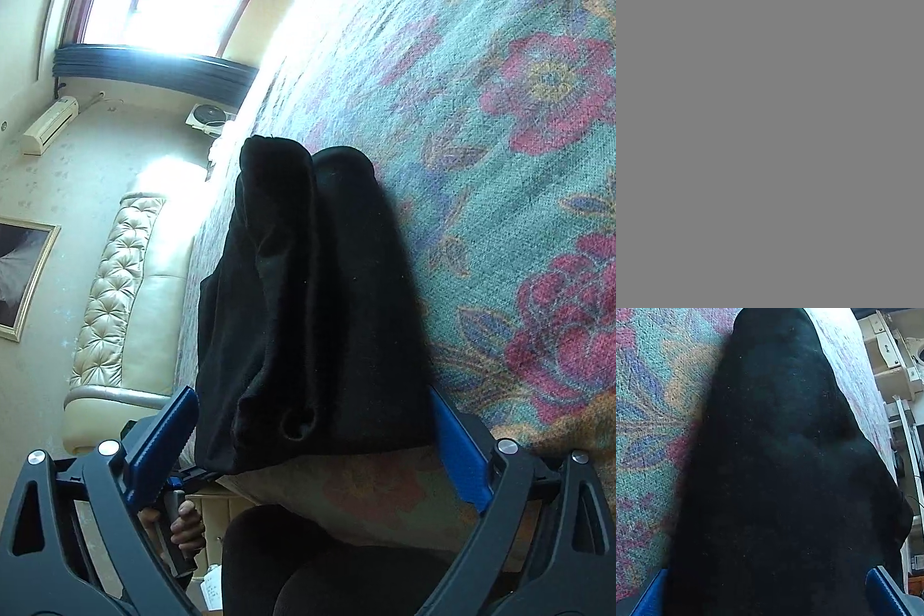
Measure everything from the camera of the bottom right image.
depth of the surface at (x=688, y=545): 10 centimetres.
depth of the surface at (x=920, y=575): 151 centimetres.
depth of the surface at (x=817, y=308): 57 centimetres.
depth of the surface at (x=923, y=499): 160 centimetres.
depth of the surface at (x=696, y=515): 11 centimetres.
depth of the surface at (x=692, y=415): 14 centimetres.
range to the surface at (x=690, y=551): 10 centimetres.
